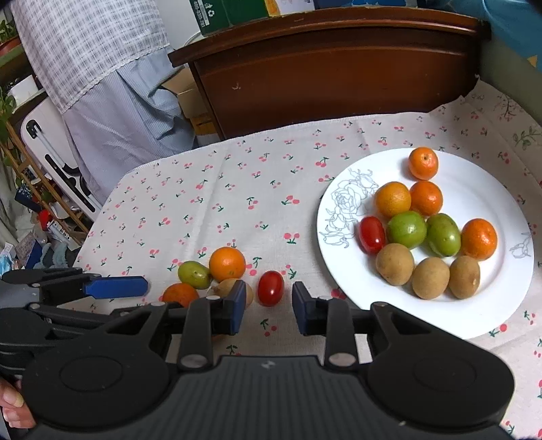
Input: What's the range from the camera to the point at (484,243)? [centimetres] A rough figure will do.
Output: Estimated at 13 centimetres.
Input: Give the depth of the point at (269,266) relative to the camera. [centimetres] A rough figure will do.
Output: Roughly 21 centimetres.
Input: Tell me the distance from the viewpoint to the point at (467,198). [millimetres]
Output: The camera is 189 millimetres from the point at (467,198).
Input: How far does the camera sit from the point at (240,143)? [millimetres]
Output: It's about 356 millimetres away.
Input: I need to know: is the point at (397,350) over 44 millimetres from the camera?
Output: Yes
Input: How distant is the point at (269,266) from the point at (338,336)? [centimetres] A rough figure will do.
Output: Around 14 centimetres.
